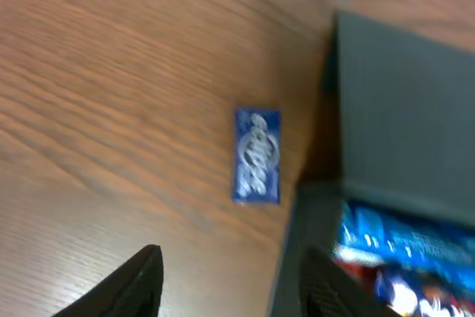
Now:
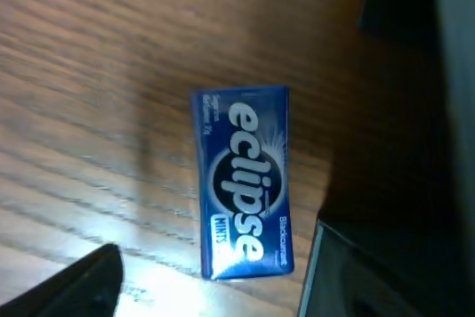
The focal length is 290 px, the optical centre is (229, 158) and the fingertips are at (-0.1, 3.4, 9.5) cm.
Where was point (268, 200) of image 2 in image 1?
[269, 162]
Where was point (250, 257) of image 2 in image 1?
[259, 191]
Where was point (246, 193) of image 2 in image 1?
[259, 157]
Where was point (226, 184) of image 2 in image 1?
[249, 151]
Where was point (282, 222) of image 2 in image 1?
[275, 173]
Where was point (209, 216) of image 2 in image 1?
[238, 164]
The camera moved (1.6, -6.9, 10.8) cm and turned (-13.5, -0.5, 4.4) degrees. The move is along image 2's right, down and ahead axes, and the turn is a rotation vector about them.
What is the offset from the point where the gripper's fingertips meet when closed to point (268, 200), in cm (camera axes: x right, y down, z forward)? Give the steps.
In image 1: (269, 162)
Lens distortion: small
Corrected for the turn = (269, 162) rotated by (13.5, 0.5, -4.4) degrees = (270, 89)
Parallax in y = 89 - 200 = -111 px
Pixels from centre = 89 - 158 = -69 px
Depth = (focal length · move down - pixels from centre · move ahead) / parallax = (290 · (-6.9) - (-69) · 10.8) / (-111) = (-2001 - (-745.2)) / (-111) = -1255.8 / (-111) = 11.3 cm
Right of the camera = (x - centre x) · depth / focal length = (268 - 229) · 11.3 / 290 = 1.5 cm
Down from the camera = (y - centre y) · depth / focal length = (200 - 158) · 11.3 / 290 = 1.6 cm
Offset = (right, down, depth) - fingertips = (1.5, 1.6, 11.3) - (-0.1, 3.4, 9.5) = (1.6, -1.8, 1.8) cm
Would the fingertips close on that exact spot? no
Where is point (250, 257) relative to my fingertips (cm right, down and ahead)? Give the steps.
In image 1: (259, 191)
Lens distortion: small
Corrected for the turn = (259, 191) rotated by (13.5, 0.5, -4.4) degrees = (261, 120)
Parallax in y = 120 - 257 = -137 px
Pixels from centre = 120 - 158 = -38 px
Depth = (focal length · move down - pixels from centre · move ahead) / parallax = (290 · (-6.9) - (-38) · 10.8) / (-137) = (-2001 - (-410.4)) / (-137) = -1590.6 / (-137) = 11.6 cm
Right of the camera = (x - centre x) · depth / focal length = (250 - 229) · 11.6 / 290 = 0.8 cm
Down from the camera = (y - centre y) · depth / focal length = (257 - 158) · 11.6 / 290 = 4.0 cm
Offset = (right, down, depth) - fingertips = (0.8, 4.0, 11.6) - (-0.1, 3.4, 9.5) = (0.9, 0.6, 2.1) cm
Would the fingertips close on that exact spot? no
